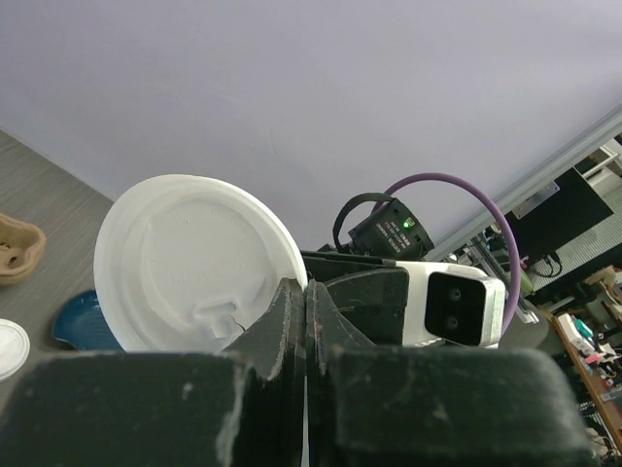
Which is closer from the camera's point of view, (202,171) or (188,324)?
(188,324)

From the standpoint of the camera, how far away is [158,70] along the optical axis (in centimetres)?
70.9

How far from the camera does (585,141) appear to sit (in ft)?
2.358

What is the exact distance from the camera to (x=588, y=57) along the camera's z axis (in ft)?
2.128

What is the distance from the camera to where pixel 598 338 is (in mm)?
2577

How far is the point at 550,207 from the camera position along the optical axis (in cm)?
87.0

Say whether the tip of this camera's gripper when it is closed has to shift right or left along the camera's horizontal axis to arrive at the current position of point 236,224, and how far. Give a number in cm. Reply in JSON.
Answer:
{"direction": "left", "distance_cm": 2.7}

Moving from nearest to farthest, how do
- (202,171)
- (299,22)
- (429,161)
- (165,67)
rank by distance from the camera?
1. (299,22)
2. (165,67)
3. (429,161)
4. (202,171)

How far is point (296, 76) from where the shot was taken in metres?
0.698

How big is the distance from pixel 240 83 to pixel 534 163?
1.962ft

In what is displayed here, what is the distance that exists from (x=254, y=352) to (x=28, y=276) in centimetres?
72.1

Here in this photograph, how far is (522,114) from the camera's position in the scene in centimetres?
70.7

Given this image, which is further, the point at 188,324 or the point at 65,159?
the point at 65,159

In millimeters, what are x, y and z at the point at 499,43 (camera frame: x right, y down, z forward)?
(320, -328, 645)

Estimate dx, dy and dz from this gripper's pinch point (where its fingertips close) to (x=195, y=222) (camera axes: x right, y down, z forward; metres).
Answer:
(-0.045, -0.024, 0.010)

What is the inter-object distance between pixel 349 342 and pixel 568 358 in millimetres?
3353

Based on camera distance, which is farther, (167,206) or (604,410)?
(604,410)

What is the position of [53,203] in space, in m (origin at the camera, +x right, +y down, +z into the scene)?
(-0.505, -0.062, 0.739)

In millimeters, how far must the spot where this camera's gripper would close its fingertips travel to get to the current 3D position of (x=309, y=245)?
765

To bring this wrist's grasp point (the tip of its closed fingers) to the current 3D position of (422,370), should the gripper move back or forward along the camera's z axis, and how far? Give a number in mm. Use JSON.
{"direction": "back", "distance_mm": 116}

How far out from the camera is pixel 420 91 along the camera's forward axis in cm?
69.8

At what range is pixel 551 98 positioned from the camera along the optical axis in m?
0.688

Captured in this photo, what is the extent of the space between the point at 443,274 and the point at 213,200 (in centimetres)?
16.5

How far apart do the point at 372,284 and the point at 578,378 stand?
3.320 metres

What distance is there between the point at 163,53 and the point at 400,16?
0.425 meters

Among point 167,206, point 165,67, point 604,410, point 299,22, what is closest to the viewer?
point 167,206

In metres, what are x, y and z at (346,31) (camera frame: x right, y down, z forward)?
(0.060, -0.350, 0.651)
